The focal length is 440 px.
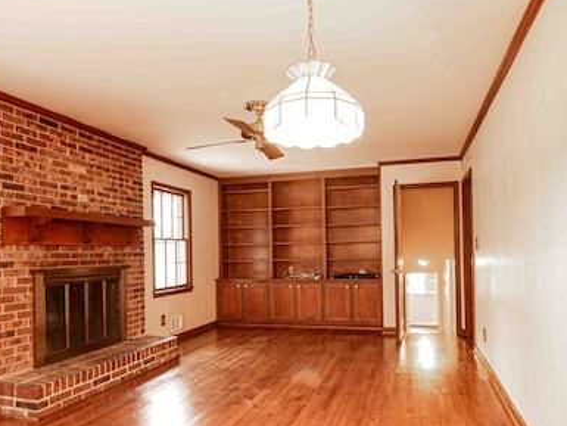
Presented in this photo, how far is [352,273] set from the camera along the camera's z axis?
6.74 m

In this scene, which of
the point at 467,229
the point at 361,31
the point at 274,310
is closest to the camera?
the point at 361,31

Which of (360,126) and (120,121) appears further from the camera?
(120,121)

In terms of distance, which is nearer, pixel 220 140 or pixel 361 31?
pixel 361 31

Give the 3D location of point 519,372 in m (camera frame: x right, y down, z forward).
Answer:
(1.59, 1.07, 2.76)

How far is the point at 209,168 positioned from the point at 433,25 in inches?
184

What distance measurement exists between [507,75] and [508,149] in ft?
1.66

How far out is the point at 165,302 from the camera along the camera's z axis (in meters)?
5.88

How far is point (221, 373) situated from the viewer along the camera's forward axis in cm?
431

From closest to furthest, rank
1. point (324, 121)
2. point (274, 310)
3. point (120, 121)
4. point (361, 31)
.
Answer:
point (324, 121) < point (361, 31) < point (120, 121) < point (274, 310)

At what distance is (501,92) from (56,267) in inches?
160

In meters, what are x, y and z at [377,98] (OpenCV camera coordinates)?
(0.80, -0.95, 3.73)

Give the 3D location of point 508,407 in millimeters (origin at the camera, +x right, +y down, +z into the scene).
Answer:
(1636, 1409, 2965)

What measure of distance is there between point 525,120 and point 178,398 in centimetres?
327

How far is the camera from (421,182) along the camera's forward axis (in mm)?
6050

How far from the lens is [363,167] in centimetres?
669

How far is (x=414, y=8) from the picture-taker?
2.40 m

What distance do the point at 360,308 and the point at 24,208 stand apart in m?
4.40

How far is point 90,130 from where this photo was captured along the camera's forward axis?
4.72 metres

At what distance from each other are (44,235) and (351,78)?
2.95 metres

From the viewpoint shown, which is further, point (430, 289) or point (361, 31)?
point (430, 289)

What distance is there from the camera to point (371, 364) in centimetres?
445

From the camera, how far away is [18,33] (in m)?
2.75
